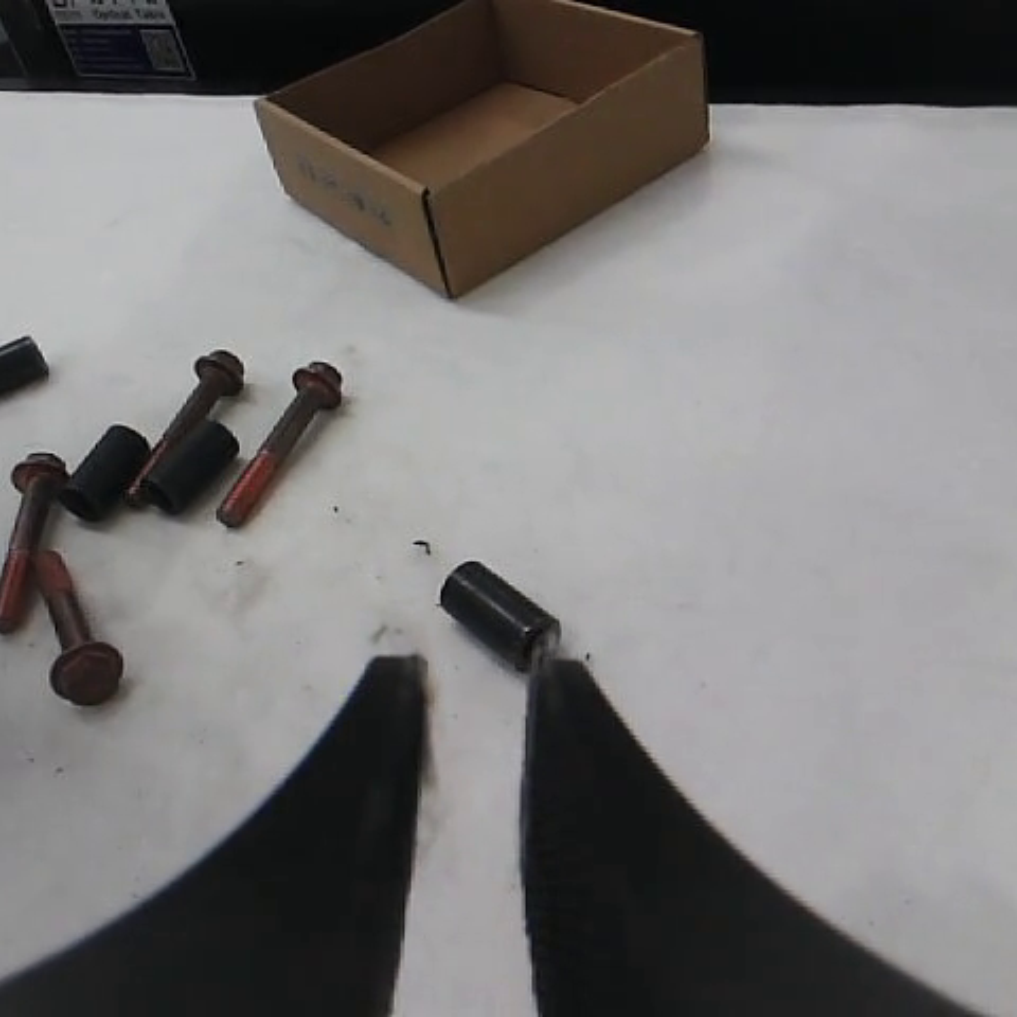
From the image, the width of the lone sleeve is estimated at 1.8 cm.
The distance from the camera to the lone sleeve is 28.5 cm.
The object referred to as the lone sleeve is roughly 3.7 cm long.
